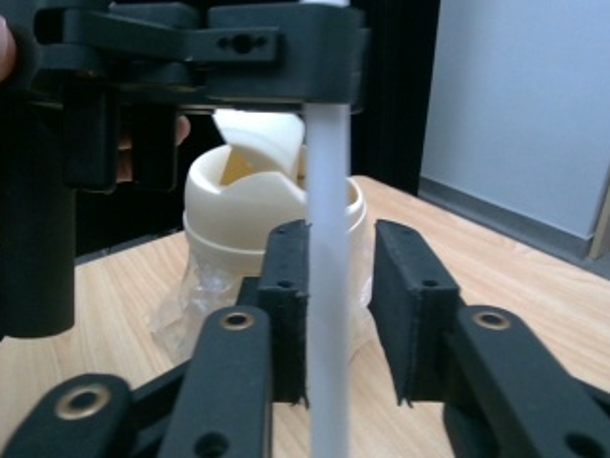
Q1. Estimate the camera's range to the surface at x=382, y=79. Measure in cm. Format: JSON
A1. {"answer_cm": 147.3}

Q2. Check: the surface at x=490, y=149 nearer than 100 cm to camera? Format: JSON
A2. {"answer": false}

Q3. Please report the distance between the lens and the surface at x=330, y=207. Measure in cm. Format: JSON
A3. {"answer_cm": 9.8}

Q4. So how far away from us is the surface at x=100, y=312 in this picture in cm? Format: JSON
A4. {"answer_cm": 43.1}

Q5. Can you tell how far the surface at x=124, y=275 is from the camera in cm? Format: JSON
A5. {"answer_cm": 48.6}

